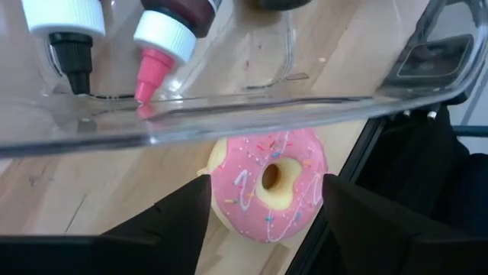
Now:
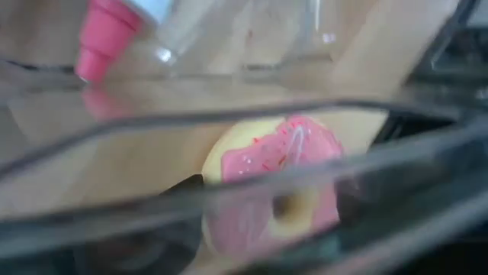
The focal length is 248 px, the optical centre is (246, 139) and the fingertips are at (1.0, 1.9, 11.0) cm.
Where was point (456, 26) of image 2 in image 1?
[415, 42]
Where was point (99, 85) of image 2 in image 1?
[149, 104]
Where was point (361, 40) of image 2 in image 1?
[334, 61]
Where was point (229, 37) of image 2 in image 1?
[232, 67]
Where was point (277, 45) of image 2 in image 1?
[267, 70]
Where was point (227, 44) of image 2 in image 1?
[231, 73]
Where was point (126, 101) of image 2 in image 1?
[168, 113]
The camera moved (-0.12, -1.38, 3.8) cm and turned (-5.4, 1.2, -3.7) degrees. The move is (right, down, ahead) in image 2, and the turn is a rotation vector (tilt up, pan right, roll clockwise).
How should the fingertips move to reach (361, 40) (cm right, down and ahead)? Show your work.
Same point in image 1: (334, 61)
Lens distortion: small
Corrected for the turn = (334, 61) rotated by (5.4, -1.2, 3.7) degrees = (337, 41)
Disparity in x = 337 - 361 = -24 px
Pixels from centre = 337 - 246 = 91 px
Depth = (focal length * move right - pixels from centre * move ahead) / disparity = (248 * (-0.12) - 91 * 3.8) / (-24) = (-29.76 - 345.8) / (-24) = -375.56 / (-24) = 15.6 cm
Right of the camera ≈ 7.4 cm
Down from the camera ≈ -6.4 cm
Offset = (right, down, depth) - fingertips = (7.4, -6.4, 15.6) - (1.0, 1.9, 11.0) = (6.4, -8.3, 4.6) cm
Would the fingertips close on that exact spot? no
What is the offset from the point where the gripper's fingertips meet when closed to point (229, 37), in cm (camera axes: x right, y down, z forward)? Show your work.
Same point in image 1: (232, 67)
Lens distortion: small
Corrected for the turn = (232, 67) rotated by (5.4, -1.2, 3.7) degrees = (232, 40)
Disparity in x = 232 - 229 = 3 px, too small to triangulate
Depth ≈ 11.5 cm
Right of the camera = (x - centre x) * depth / focal length = (229 - 246) * 11.5 / 248 = -0.8 cm
Down from the camera = (y - centre y) * depth / focal length = (37 - 139) * 11.5 / 248 = -4.7 cm
Offset = (right, down, depth) - fingertips = (-0.8, -4.7, 11.5) - (1.0, 1.9, 11.0) = (-1.8, -6.6, 0.5) cm
Would the fingertips close on that exact spot? no
